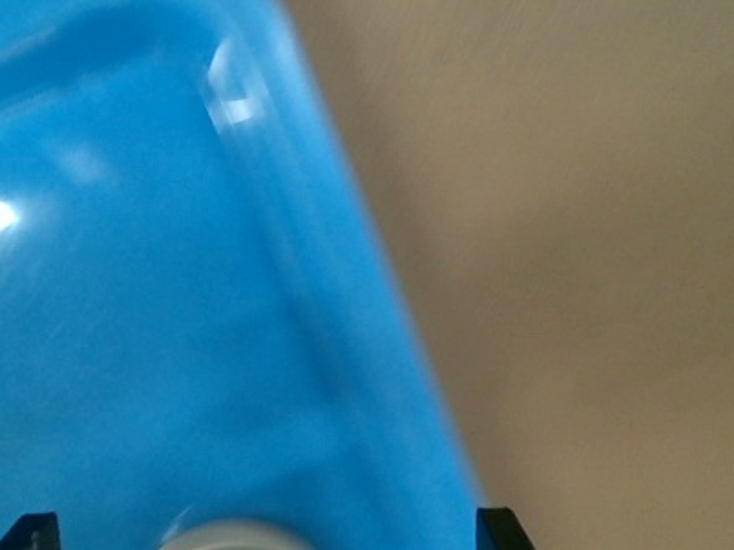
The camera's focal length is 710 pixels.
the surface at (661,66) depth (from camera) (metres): 0.206
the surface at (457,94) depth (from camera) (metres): 0.201
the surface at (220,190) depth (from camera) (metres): 0.196
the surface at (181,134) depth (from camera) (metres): 0.191
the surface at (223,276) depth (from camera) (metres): 0.201
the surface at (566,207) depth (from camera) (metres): 0.212
